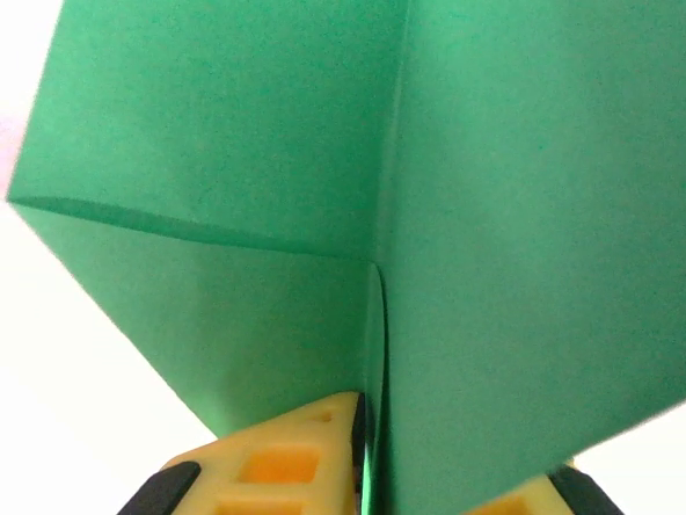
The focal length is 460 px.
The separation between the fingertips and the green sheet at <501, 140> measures 66 mm.
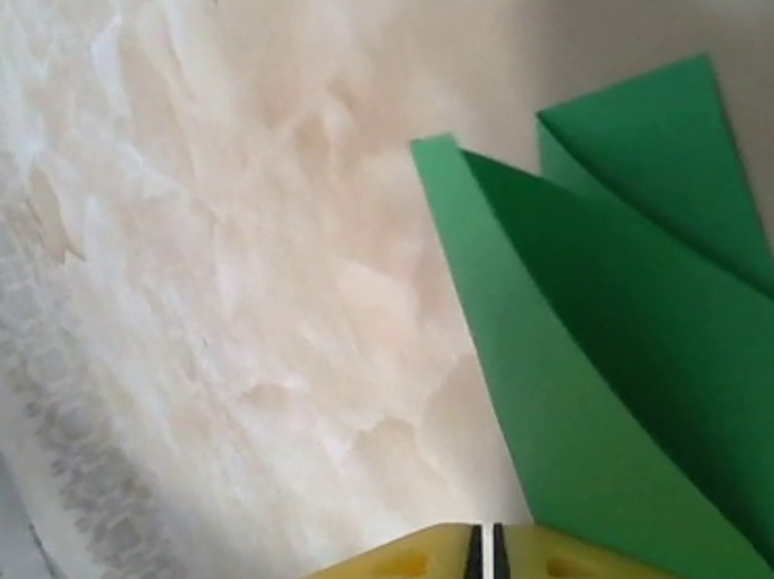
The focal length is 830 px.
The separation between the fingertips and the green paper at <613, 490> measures 23 mm.
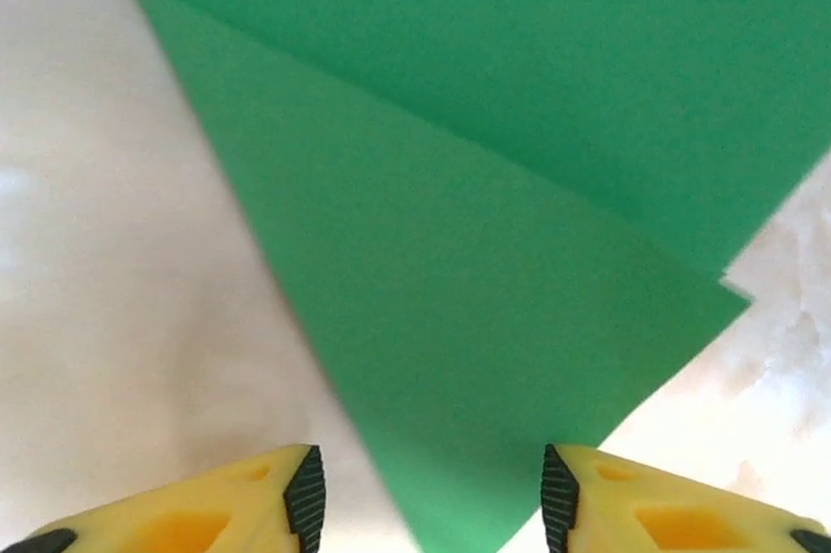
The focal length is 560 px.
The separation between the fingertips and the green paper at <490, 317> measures 31 mm.
